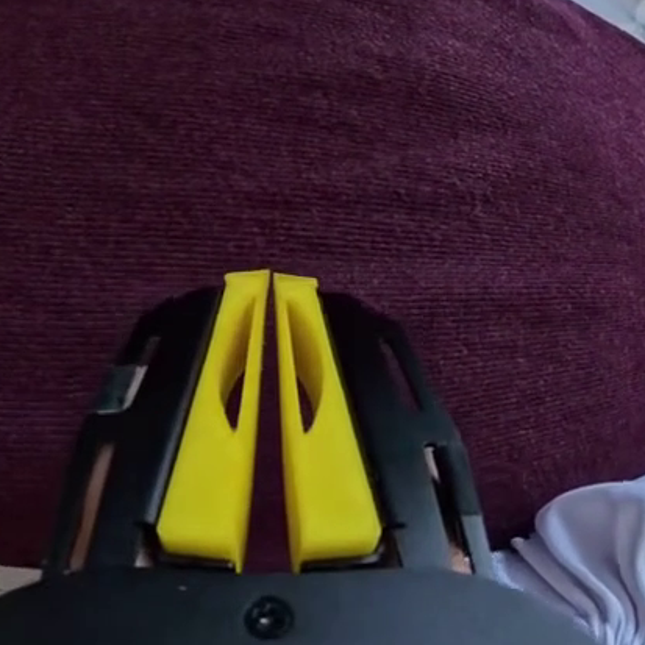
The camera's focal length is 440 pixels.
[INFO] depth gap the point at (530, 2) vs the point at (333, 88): 73mm
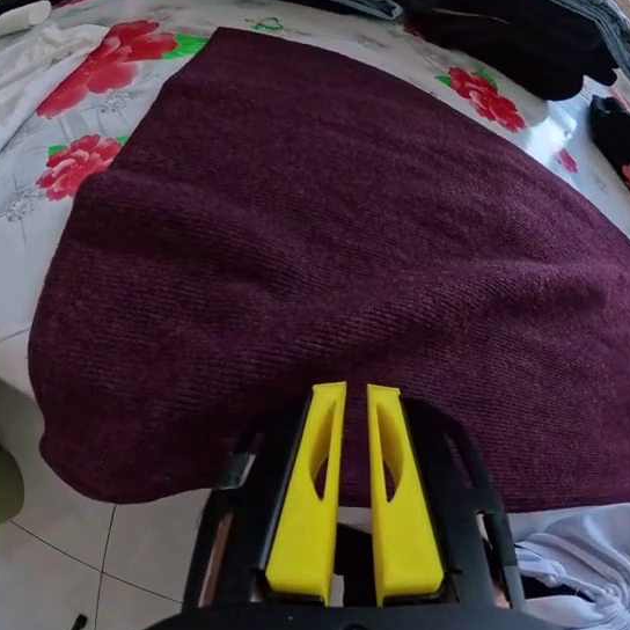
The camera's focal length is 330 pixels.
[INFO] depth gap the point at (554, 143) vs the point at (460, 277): 189mm
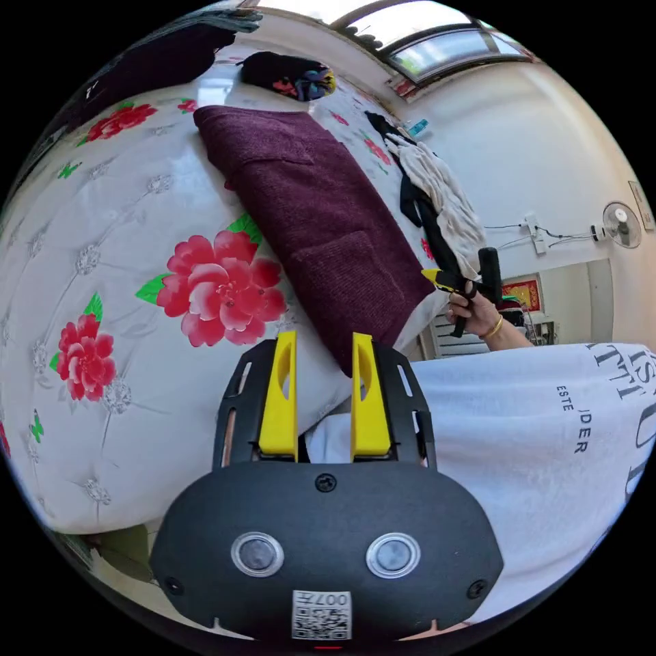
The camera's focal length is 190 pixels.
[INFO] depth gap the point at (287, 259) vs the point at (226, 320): 28mm
